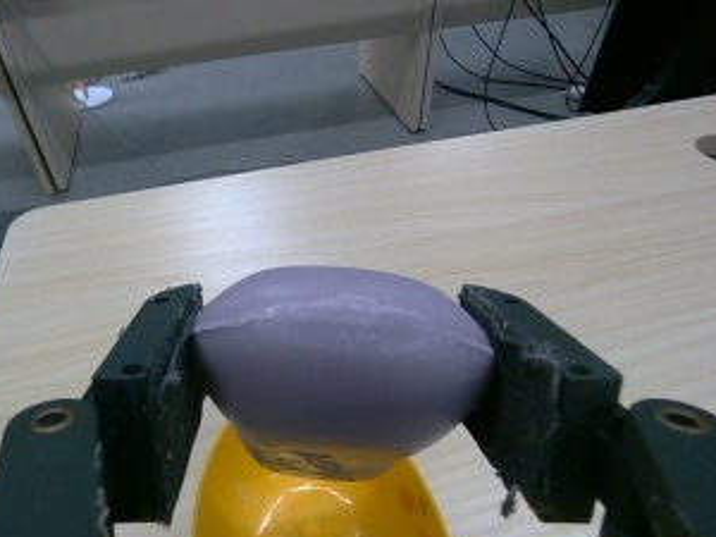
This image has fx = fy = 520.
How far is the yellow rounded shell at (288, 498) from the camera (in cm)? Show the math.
Real size ≈ 8.1 cm
Edge pixels: (196, 498), (433, 498)
Size in pixels = 433 - 196 = 237 px
Distance = focal length · real size / size in pixels = 520 · 8.1 / 237 = 17.8 cm
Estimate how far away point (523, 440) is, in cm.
7.9
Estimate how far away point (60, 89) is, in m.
1.70
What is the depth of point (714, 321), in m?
0.29
